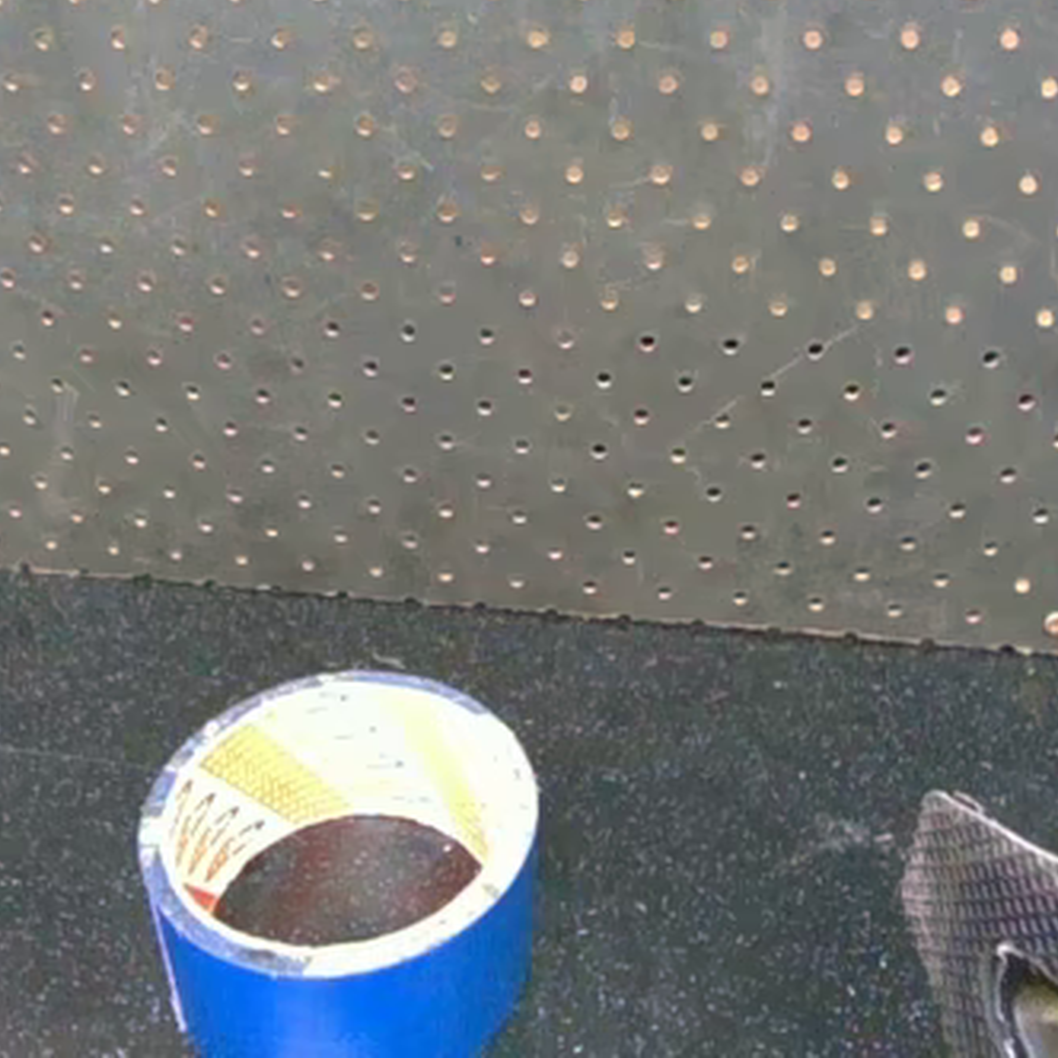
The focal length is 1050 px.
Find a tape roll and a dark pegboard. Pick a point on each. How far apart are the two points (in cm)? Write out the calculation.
Tape roll: pixel (342, 804), depth ≈ 28.6 cm
Dark pegboard: pixel (817, 278), depth ≈ 31.3 cm
Offset in the image plane ≈ 20.5 cm
Depth offset = 31.3 - 28.6 = 2.7 cm
Total distance = √(offset in the image plane² + depth offset²) = √(20.5² + 2.7²) = 20.7 cm
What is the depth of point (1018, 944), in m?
0.081
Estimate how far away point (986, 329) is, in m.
0.310
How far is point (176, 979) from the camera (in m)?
0.218
